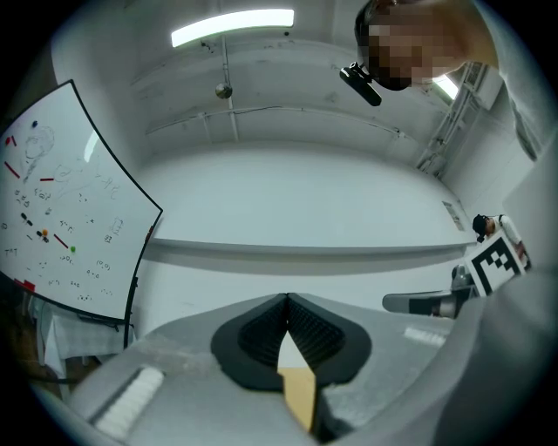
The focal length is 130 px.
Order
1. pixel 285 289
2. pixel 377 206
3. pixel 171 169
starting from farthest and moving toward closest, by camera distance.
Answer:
pixel 171 169 > pixel 377 206 > pixel 285 289

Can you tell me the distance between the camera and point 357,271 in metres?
0.853

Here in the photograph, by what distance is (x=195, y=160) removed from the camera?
1379 mm

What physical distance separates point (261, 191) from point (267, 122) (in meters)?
1.103

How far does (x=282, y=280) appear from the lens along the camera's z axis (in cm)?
82.6

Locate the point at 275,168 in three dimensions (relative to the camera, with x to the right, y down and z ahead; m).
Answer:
(-0.050, -0.562, 1.248)

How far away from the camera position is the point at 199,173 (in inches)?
47.96

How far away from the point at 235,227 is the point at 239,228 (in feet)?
0.088

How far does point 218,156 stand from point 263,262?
137.8cm

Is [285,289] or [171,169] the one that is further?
[171,169]

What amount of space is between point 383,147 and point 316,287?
7.116 feet

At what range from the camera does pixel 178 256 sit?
2.897 ft

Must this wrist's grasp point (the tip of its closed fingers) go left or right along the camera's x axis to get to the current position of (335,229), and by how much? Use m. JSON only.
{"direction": "right", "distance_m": 0.368}

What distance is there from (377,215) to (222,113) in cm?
206.2

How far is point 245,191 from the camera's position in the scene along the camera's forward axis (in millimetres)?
1059

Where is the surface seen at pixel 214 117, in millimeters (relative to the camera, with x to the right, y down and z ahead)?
(-852, -1395, 1309)

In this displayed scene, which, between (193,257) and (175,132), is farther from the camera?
(175,132)

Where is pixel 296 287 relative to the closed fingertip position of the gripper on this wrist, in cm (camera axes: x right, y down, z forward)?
(9.6, 35.3, 69.5)

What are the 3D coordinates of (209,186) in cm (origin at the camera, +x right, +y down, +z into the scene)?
(-65.1, -34.9, 109.2)

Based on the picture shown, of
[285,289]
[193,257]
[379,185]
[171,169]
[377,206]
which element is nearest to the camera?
[285,289]

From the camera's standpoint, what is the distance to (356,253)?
2.902 ft

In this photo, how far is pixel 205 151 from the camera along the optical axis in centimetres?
151.4

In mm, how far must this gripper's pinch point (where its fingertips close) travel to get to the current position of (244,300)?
803

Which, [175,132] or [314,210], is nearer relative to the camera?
[314,210]

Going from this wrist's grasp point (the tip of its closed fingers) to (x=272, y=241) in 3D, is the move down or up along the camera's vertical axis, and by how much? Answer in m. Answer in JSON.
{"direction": "down", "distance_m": 0.052}

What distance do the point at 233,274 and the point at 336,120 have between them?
2046 millimetres

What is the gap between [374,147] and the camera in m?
1.551
